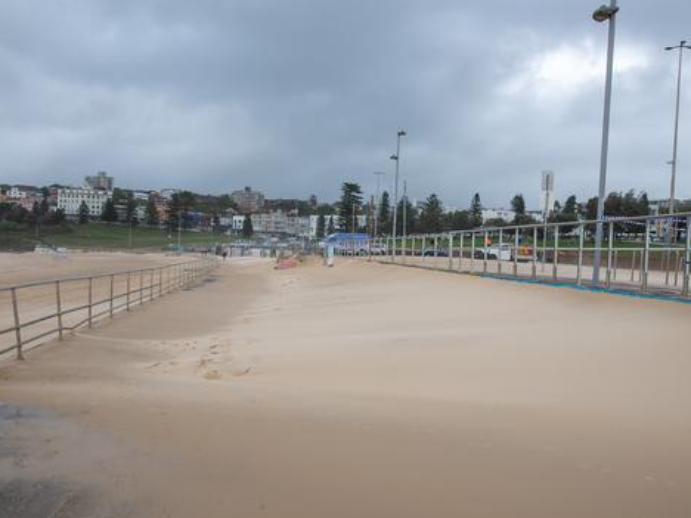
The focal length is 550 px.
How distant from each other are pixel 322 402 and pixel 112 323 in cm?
926

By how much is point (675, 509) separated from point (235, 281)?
32.6m

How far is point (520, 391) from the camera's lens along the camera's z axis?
5.22m

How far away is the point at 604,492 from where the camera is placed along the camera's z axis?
3.11 meters

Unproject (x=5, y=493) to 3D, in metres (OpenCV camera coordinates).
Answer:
(-2.01, 1.38, 3.27)

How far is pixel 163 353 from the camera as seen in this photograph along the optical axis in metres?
9.76

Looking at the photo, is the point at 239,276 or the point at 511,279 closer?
the point at 511,279

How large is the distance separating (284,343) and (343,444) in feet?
18.6

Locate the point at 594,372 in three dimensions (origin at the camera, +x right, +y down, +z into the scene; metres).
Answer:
(2.50, 1.14, 5.43)

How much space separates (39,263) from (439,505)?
2706 inches

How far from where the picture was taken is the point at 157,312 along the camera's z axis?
16.0 metres

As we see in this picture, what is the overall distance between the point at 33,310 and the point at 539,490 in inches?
670

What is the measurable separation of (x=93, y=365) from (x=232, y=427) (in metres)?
4.47

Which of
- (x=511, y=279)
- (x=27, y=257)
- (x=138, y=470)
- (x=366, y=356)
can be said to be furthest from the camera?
(x=27, y=257)

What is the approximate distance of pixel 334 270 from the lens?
31.4m

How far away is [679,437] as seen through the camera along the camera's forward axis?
3842mm

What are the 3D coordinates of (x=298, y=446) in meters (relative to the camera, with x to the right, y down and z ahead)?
(-0.34, 1.37, 4.01)

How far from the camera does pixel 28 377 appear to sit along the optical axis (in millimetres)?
6872

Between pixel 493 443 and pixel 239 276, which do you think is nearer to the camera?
pixel 493 443

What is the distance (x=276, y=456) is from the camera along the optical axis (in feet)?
12.6

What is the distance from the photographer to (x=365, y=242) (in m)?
49.5

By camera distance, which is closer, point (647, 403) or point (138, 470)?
point (138, 470)

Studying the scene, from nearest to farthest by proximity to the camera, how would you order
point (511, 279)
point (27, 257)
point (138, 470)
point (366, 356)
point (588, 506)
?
1. point (588, 506)
2. point (138, 470)
3. point (366, 356)
4. point (511, 279)
5. point (27, 257)
